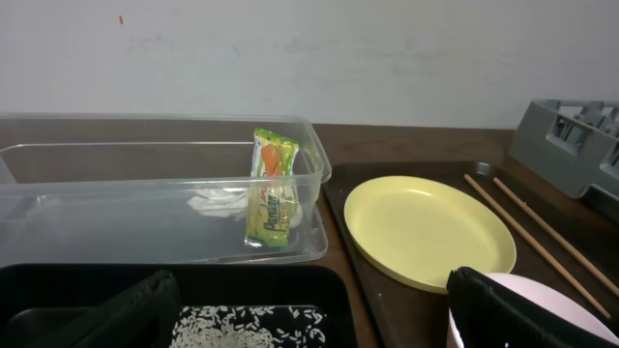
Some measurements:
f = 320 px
(1) fingertips to the black tray at (48, 291), full move in tool frame pls
[cm]
Solution: 20.2 cm left, 11.4 cm down and 10.4 cm forward
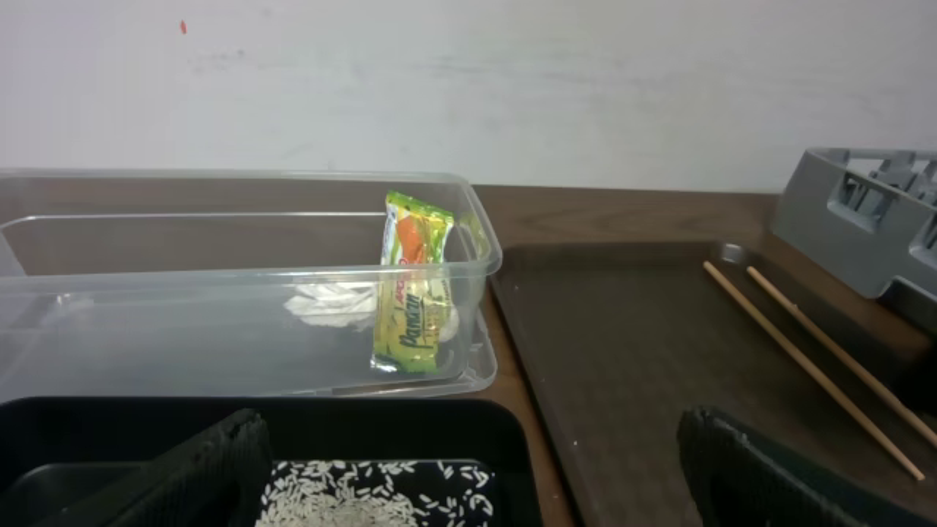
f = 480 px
(2) fingertips to the black tray at (76, 441), full move in tool frame pls
[cm]
Solution: 20.2 cm left, 11.6 cm down and 10.6 cm forward
